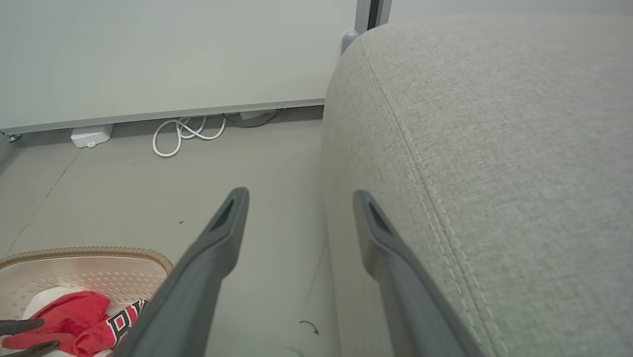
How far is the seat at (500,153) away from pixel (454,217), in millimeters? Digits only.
49

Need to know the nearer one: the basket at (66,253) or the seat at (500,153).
seat

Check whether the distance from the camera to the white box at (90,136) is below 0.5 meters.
No.

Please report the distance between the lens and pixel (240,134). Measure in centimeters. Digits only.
72.3

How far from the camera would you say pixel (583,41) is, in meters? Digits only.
0.235

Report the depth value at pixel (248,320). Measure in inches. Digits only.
16.0

